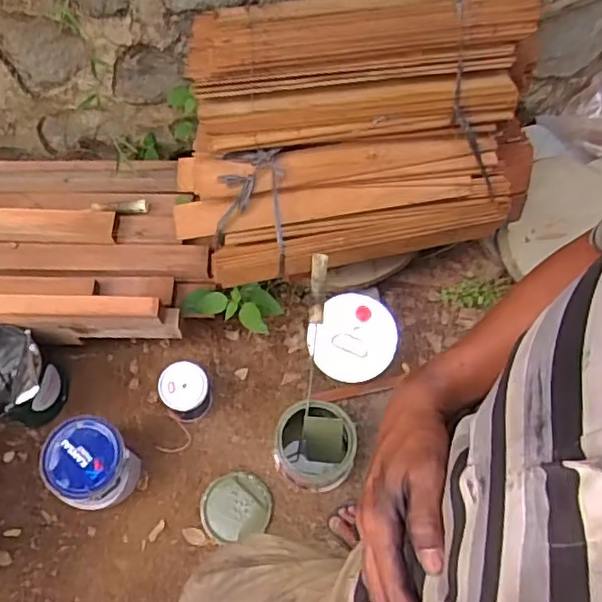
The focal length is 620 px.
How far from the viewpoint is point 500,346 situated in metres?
0.484

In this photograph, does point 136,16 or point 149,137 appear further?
point 149,137

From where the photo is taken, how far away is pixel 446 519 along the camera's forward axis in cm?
40.7

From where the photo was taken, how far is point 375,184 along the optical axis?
1294 mm

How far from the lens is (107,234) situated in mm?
1427

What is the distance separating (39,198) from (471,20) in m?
1.056

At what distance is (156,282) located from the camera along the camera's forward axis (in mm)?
1426

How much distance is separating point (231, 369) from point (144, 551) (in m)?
0.449

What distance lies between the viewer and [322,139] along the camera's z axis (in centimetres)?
124.2

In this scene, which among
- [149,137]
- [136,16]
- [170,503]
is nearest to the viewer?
[136,16]

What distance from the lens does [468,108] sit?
1262 mm

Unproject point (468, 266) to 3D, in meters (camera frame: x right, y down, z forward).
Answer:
(0.432, -0.091, 1.631)

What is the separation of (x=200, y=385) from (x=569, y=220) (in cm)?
102.6

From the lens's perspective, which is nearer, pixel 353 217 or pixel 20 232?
pixel 353 217

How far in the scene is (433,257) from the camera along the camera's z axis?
1621mm

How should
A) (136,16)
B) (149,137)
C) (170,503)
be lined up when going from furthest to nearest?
(149,137) → (170,503) → (136,16)

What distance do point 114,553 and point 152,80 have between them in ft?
3.499

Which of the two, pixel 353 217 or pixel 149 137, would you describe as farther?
pixel 149 137

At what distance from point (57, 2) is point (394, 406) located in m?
1.097

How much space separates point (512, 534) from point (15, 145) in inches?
62.97

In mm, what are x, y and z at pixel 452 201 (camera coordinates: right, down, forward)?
(320, -212, 1328)

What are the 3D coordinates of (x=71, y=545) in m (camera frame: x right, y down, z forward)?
(-0.507, 0.538, 1.364)

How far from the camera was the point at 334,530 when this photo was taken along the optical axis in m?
1.384
